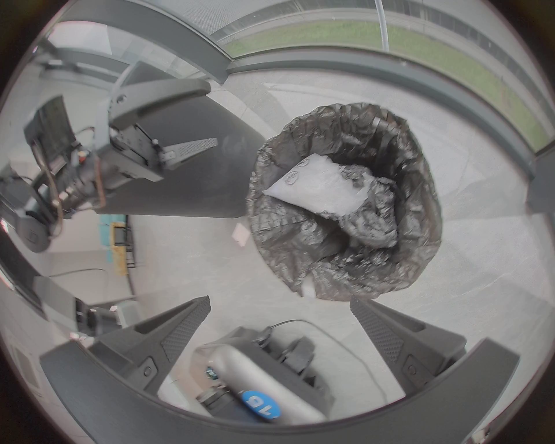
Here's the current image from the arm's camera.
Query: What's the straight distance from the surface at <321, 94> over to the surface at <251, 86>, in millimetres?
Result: 501 mm
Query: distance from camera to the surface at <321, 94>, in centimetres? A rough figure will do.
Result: 50 cm
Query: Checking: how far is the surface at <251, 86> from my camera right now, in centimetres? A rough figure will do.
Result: 71 cm
